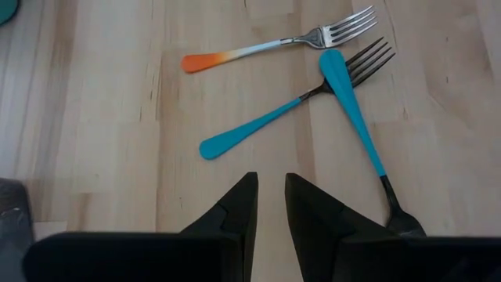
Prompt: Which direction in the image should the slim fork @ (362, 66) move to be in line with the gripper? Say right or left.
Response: Left.

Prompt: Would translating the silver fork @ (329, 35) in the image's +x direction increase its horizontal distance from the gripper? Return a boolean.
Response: True

